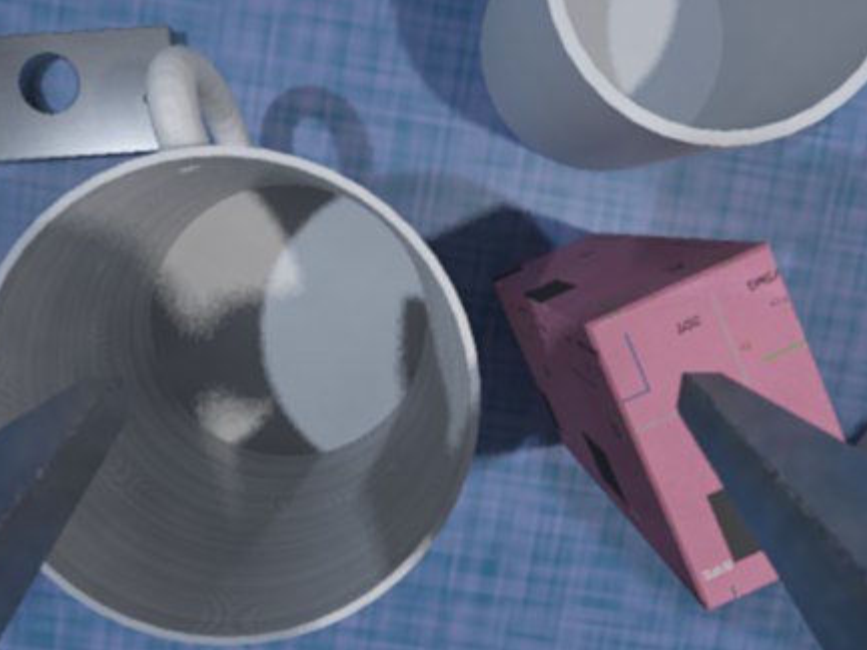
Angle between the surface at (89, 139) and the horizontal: 0°
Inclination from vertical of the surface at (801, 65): 0°
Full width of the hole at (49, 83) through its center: 0.7 inches
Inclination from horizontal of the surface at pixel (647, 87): 0°
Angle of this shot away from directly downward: 10°
